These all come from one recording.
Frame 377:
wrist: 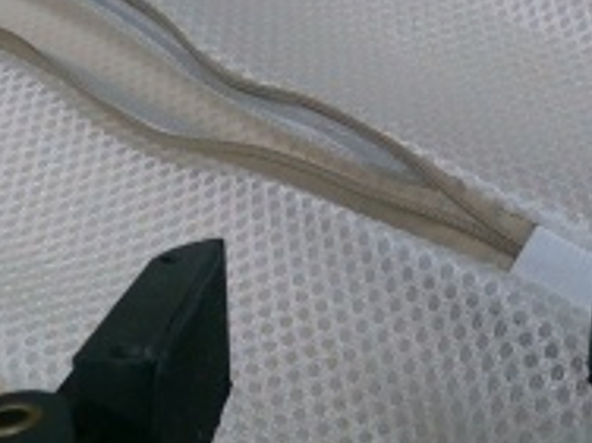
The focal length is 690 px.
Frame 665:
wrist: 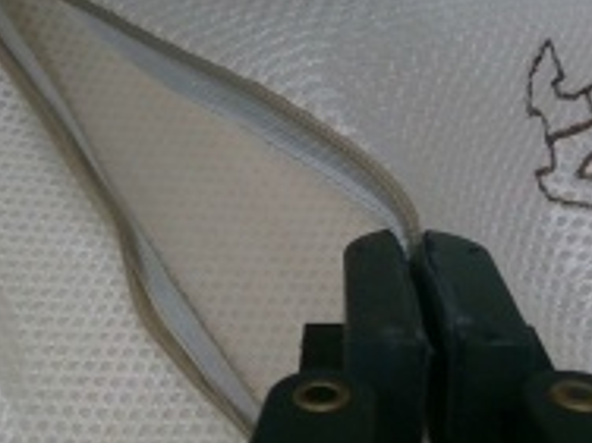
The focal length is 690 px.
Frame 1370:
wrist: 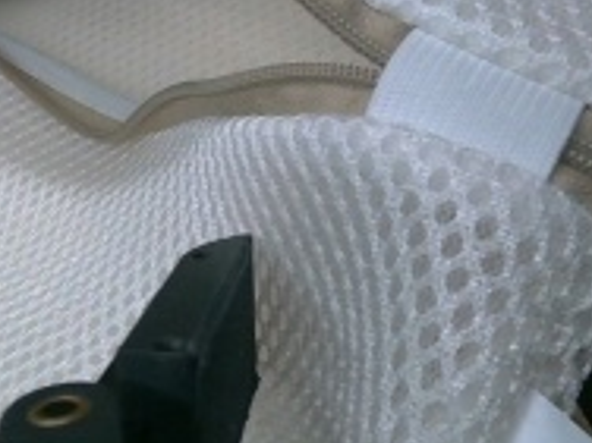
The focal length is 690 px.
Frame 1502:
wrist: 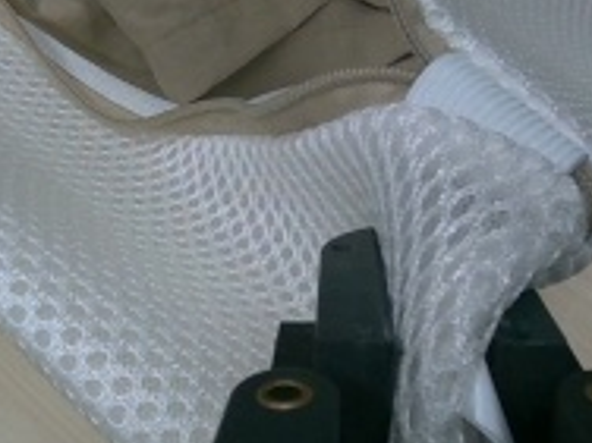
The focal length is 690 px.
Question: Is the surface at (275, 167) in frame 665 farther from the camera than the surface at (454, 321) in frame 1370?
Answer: Yes

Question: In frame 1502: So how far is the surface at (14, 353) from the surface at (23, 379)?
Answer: 1.1 centimetres

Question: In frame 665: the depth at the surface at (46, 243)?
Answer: 18.3 centimetres

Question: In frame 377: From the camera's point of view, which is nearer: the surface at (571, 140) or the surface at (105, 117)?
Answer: The surface at (571, 140)

